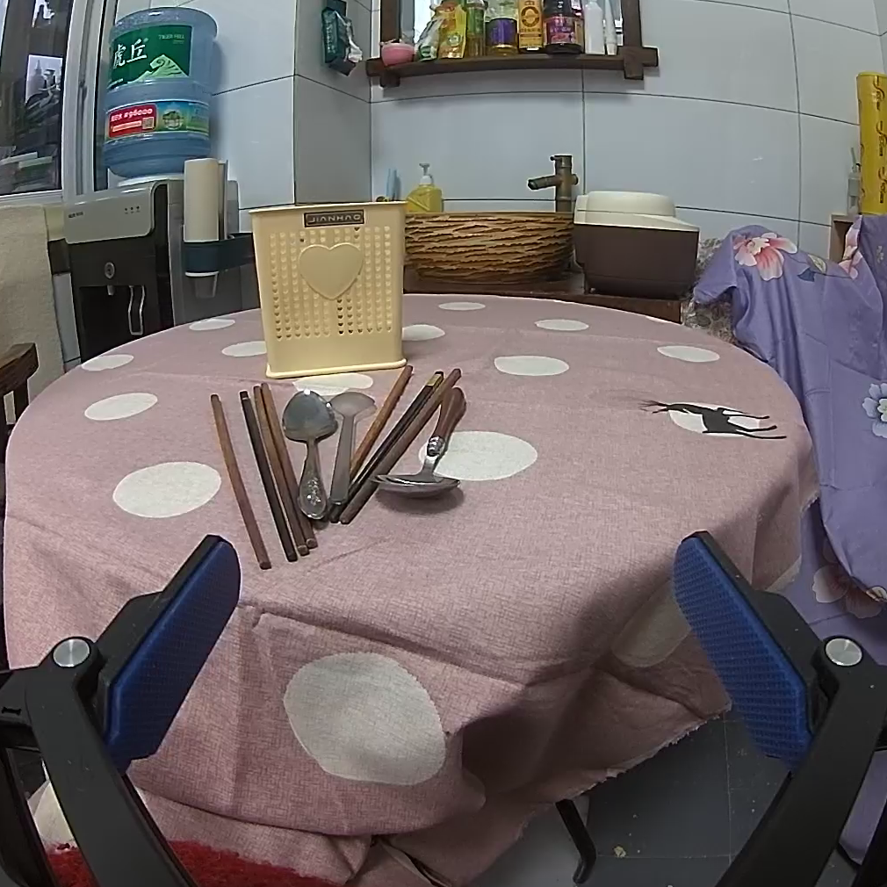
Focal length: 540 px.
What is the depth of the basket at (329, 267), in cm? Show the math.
Physical size ~ 13.1 cm
Opposite edges: (259, 294), (401, 281)
Size in pixels = sqrt((401 - 259)**2 + (294 - 281)**2) = 143 px
Distance = focal length * physical size / size in pixels = 540 * 13.1 / 143 = 49.5 cm
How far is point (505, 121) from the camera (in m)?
1.311
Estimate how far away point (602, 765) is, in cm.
23.3
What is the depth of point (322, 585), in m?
0.208
